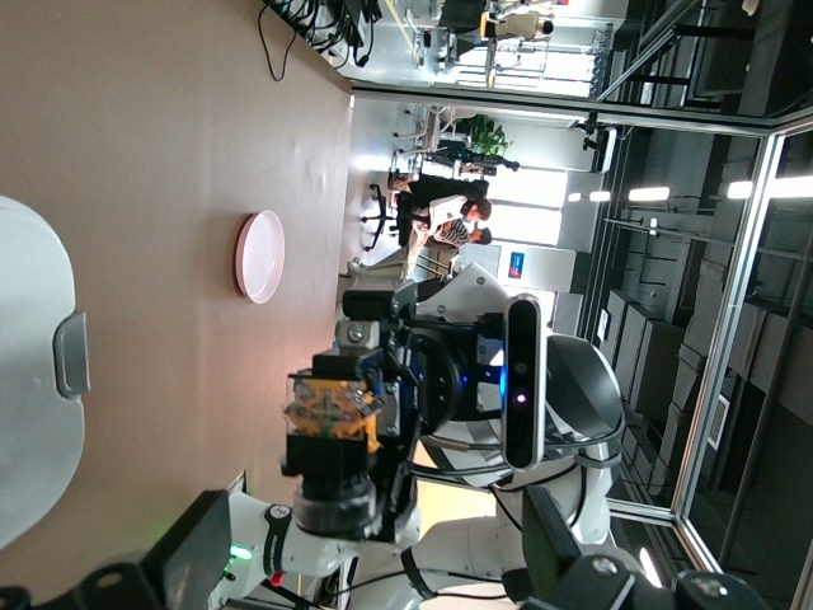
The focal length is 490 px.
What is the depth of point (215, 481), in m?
0.94
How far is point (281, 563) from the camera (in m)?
0.91
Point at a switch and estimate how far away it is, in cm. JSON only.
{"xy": [333, 426], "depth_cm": 23.6}
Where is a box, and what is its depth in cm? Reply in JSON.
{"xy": [33, 383], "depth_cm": 33.2}
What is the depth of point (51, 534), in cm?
56.3
